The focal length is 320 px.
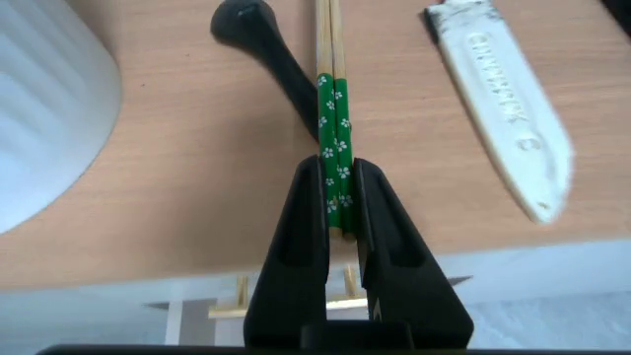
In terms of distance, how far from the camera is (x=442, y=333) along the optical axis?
0.219 feet

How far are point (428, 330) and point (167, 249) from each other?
0.152 meters

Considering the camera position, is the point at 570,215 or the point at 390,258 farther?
the point at 570,215

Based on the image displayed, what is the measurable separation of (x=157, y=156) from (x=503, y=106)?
0.716ft

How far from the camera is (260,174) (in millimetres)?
198

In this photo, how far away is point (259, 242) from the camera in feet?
0.583

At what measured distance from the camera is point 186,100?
23.0cm

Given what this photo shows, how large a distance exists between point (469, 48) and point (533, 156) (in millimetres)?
82

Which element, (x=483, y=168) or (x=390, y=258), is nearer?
(x=390, y=258)

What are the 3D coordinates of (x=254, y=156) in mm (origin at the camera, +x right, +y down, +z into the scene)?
(-38, -13, 204)

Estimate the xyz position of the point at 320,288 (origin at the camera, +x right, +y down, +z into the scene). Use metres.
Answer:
(0.002, 0.026, 0.076)

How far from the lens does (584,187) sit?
18.5 centimetres

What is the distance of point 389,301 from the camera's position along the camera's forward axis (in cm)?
7.3

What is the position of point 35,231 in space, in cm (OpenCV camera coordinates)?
(-16.0, 3.2, 18.4)

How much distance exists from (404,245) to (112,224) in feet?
0.559

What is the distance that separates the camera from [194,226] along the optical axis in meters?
0.183

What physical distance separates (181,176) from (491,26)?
8.89 inches

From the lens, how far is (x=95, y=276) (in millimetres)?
173

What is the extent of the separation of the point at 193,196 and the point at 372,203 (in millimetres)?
127

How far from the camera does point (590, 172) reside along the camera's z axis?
7.45 inches

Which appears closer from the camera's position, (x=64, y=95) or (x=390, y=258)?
(x=390, y=258)
